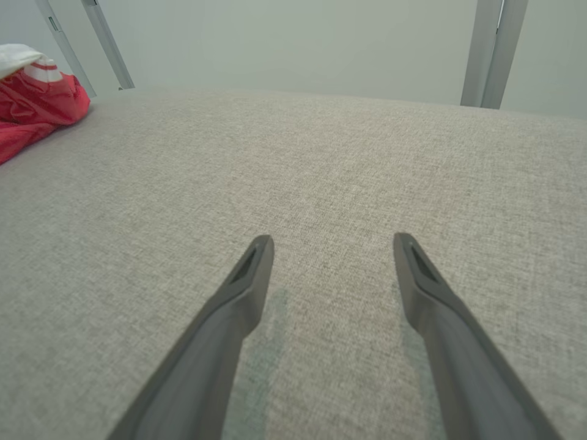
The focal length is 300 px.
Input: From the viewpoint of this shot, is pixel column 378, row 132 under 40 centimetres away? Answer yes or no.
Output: yes
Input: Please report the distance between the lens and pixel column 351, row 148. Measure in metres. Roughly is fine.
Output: approximately 0.20 metres
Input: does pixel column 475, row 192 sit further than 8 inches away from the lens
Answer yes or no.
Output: no
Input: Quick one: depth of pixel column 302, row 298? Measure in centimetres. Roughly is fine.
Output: approximately 12 centimetres
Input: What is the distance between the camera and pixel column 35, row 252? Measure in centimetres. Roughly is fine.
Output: approximately 17 centimetres
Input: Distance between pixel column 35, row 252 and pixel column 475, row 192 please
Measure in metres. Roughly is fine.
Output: approximately 0.24 metres
